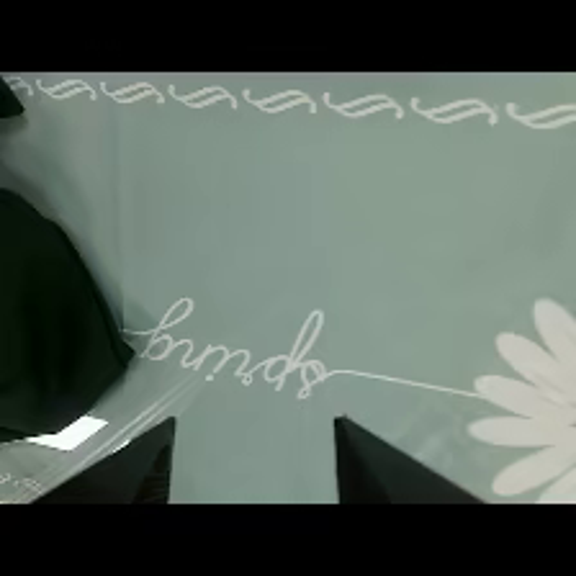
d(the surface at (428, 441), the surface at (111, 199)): 20cm
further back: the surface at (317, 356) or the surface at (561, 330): the surface at (317, 356)
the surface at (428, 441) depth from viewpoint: 28cm
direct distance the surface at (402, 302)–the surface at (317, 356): 5cm
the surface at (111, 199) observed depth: 30cm
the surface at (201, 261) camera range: 29cm
